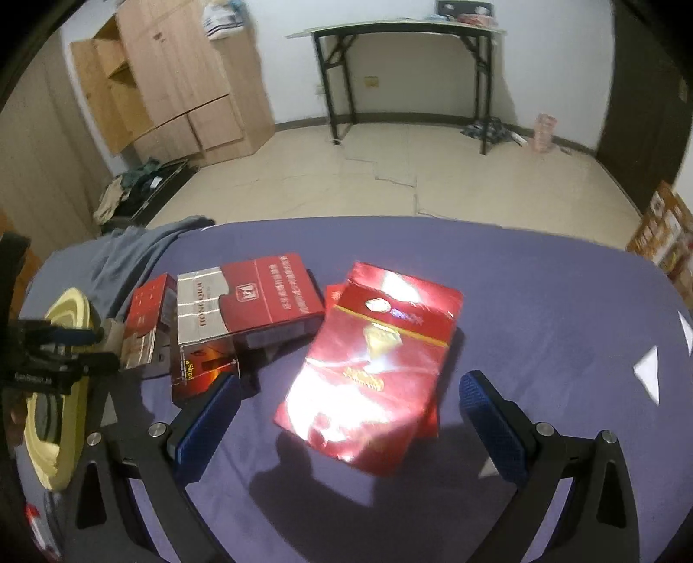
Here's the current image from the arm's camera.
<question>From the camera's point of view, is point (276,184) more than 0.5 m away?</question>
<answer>Yes.</answer>
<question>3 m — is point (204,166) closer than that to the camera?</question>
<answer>Yes.</answer>
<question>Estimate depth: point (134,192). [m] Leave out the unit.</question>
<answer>1.27</answer>
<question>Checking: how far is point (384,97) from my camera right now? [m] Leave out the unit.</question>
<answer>1.43</answer>
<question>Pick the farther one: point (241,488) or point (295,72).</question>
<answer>point (295,72)</answer>
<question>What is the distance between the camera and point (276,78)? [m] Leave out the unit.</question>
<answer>1.40</answer>
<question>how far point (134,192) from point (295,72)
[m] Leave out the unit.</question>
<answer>1.35</answer>
